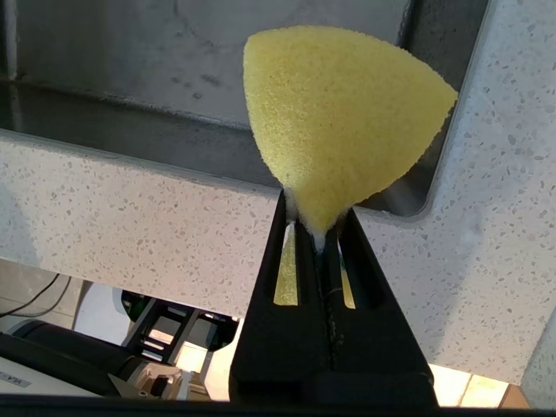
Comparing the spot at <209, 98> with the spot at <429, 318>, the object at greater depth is the spot at <209, 98>.
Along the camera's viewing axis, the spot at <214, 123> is 17 inches out.
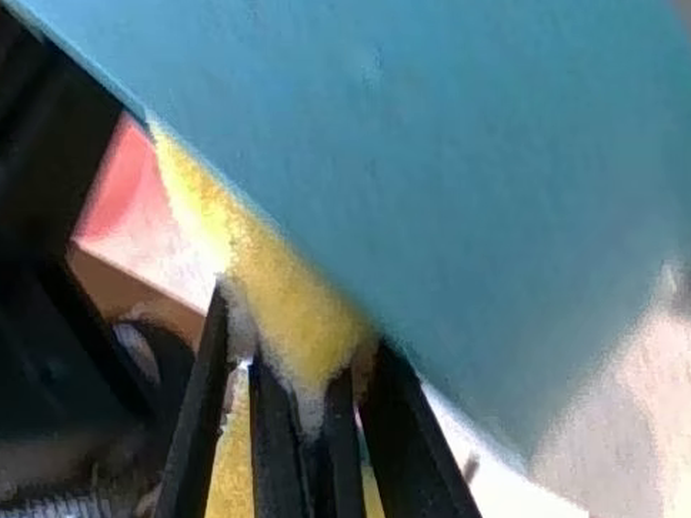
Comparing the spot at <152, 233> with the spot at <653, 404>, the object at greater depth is the spot at <152, 233>.
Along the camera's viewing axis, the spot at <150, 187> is 18 inches out.
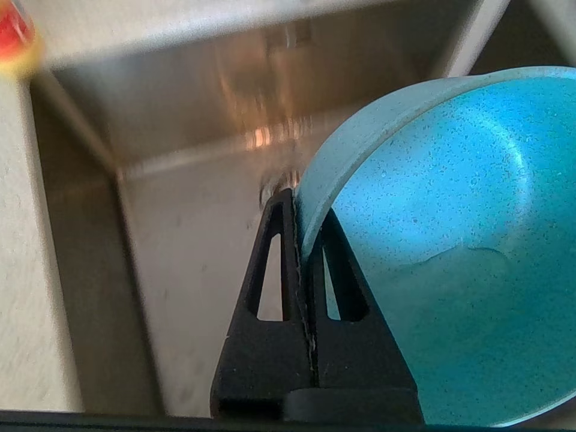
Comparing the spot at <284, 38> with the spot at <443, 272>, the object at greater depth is the spot at <284, 38>.
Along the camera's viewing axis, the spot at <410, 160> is 6 inches out.
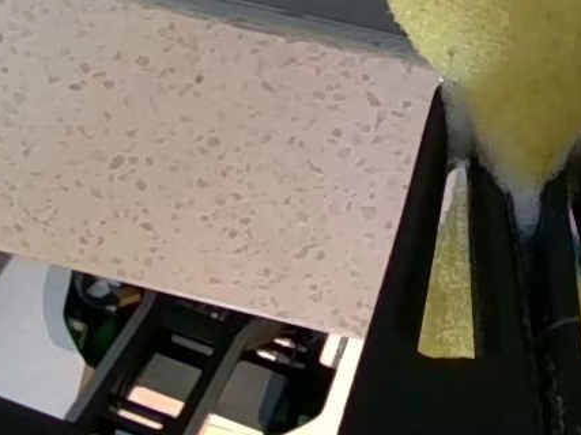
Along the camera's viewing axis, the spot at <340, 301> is 12 inches out.
